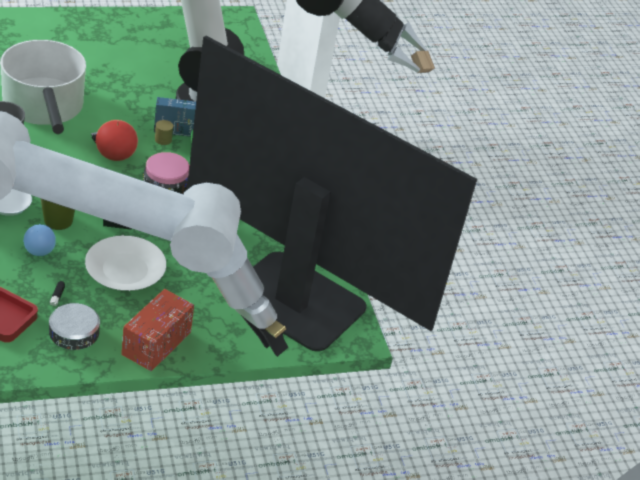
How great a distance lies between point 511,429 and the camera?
133.22 inches

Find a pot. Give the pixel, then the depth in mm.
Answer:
(44, 71), 2740 mm

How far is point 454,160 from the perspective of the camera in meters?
4.237

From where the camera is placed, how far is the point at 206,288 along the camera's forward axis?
2.346 meters

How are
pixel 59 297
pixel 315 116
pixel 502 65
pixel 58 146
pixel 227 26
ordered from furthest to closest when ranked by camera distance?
pixel 502 65
pixel 227 26
pixel 58 146
pixel 59 297
pixel 315 116

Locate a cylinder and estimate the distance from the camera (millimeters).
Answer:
(164,132), 2622 millimeters

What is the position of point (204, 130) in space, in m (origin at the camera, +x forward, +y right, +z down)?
(2.269, -0.203, -0.192)

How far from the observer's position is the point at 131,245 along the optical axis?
7.821 feet

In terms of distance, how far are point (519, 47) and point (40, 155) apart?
3294 millimetres

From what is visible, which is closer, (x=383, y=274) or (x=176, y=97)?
(x=383, y=274)

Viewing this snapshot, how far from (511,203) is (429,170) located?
2.141 meters

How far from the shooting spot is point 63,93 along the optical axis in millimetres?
2600

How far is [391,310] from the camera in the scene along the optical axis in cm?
365.5

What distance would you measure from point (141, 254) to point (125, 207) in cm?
57.0

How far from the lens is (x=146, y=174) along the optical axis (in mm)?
2420

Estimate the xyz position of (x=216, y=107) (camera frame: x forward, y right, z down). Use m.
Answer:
(2.223, -0.178, -0.228)

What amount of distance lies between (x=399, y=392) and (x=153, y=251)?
1229mm

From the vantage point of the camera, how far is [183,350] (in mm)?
2222

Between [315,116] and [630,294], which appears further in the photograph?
[630,294]
